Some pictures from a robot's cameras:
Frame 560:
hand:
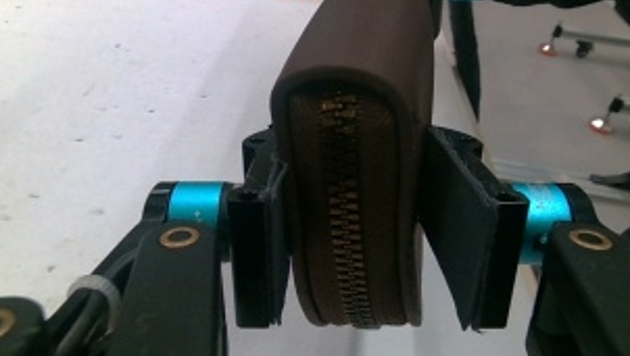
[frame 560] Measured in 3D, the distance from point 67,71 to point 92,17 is 8.1 cm.
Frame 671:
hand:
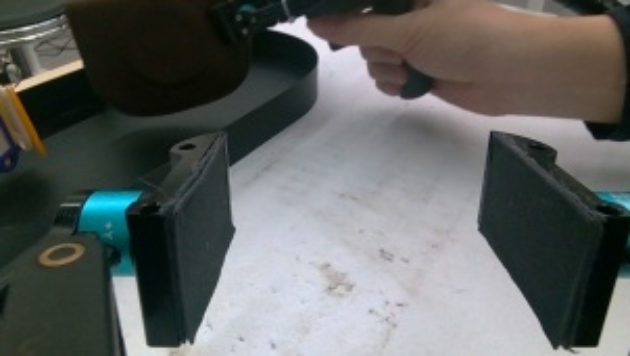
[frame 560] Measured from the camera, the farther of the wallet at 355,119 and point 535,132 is point 535,132.
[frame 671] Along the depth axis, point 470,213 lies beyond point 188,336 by 17.4 cm.
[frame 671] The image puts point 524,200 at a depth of 9.3 cm.
